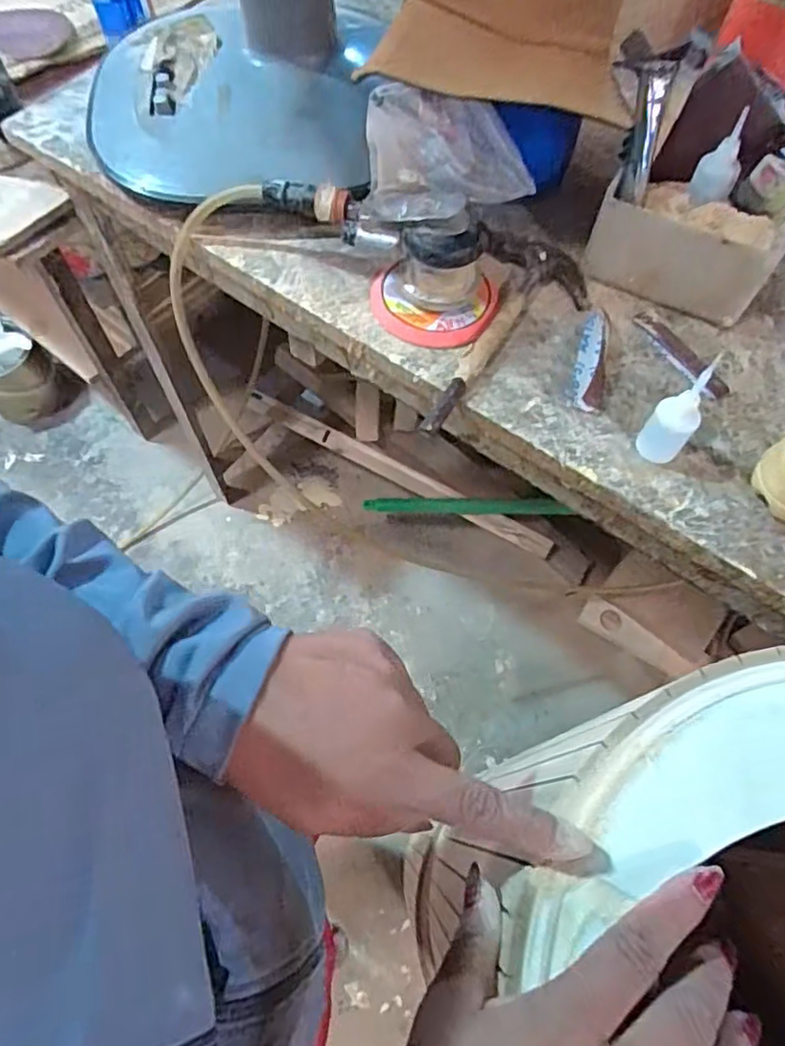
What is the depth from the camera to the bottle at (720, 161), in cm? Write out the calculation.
Opposite edges: (747, 106), (701, 205)
Physical size across the view ≈ 8.9 cm
Apparent size = sqrt((747 - 701)^2 + (205 - 106)^2) = 109 px
Focal length ≈ 630 px
Depth = focal length * physical size / apparent size = 630 * 8.9 / 109 = 51.4 cm
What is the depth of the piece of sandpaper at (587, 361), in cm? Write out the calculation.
Opposite edges: (592, 311), (587, 412)
Physical size across the view ≈ 8.9 cm
Apparent size = sqrt((592 - 587)^2 + (412 - 311)^2) = 101 px
Depth = focal length * physical size / apparent size = 630 * 8.9 / 101 = 55.5 cm
